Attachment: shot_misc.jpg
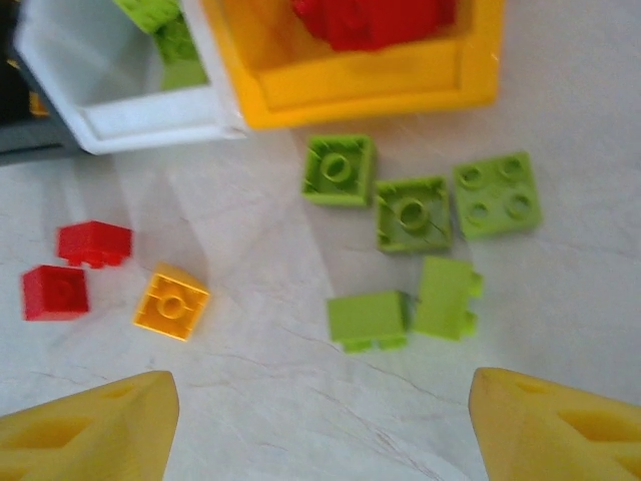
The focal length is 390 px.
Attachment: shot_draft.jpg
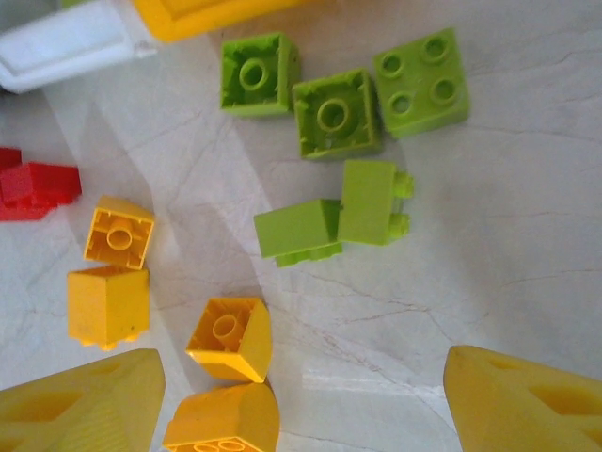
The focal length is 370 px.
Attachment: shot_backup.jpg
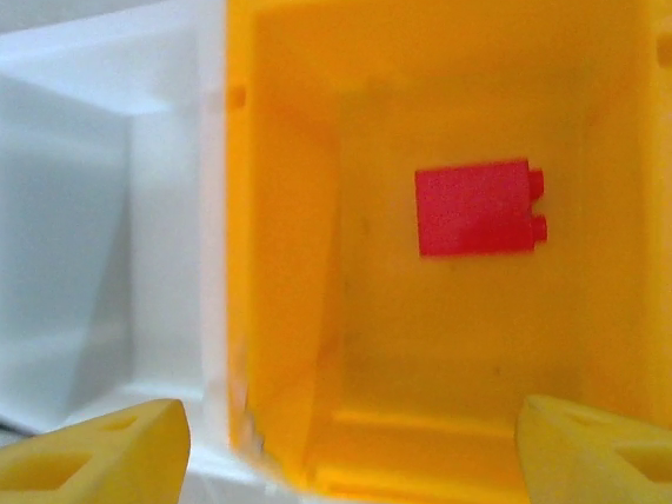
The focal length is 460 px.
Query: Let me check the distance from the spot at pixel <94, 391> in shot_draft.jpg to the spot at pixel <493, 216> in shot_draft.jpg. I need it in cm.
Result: 14.8 cm
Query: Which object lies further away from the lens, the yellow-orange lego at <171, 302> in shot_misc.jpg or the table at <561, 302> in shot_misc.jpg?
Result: the yellow-orange lego
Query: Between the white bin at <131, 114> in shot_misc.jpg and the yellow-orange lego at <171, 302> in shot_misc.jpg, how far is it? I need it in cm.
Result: 11.0 cm
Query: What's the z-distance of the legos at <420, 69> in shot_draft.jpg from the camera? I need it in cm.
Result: 13.9 cm
